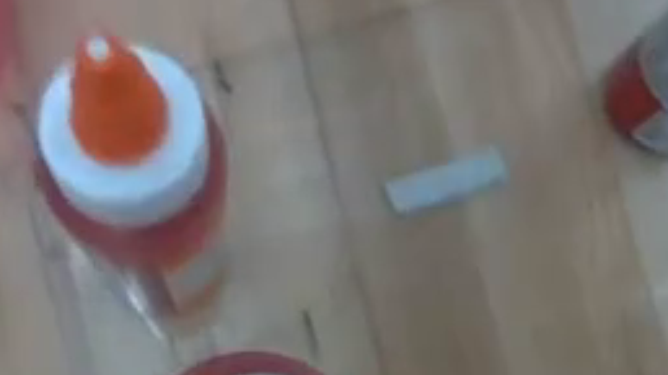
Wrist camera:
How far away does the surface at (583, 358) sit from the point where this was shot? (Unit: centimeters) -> 23.5 centimeters
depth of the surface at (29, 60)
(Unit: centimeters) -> 24.0 centimeters
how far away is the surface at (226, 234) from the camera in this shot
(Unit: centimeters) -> 23.2 centimeters
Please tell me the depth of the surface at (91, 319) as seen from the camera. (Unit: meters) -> 0.220 meters
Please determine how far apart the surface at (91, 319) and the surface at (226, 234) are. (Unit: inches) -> 1.7 inches
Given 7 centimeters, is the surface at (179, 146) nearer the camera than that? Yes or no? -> No
